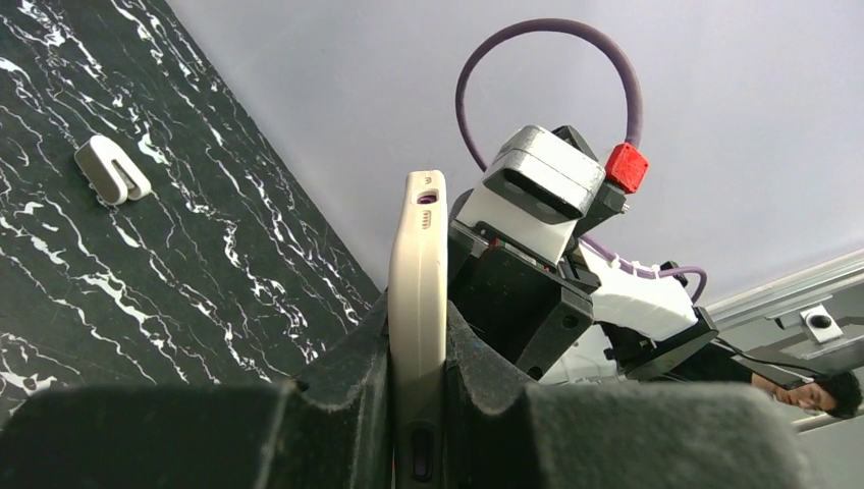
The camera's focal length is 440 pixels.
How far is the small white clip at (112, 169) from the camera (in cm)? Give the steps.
Real size ≈ 4.2 cm
Opposite edges: (92, 184), (129, 158)
Apparent size = √((129 - 92)² + (184 - 158)²) = 45 px
Depth = focal length · real size / apparent size = 440 · 4.2 / 45 = 41.1 cm
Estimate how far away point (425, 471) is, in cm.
10.1
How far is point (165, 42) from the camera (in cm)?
61.4
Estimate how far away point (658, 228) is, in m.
0.740
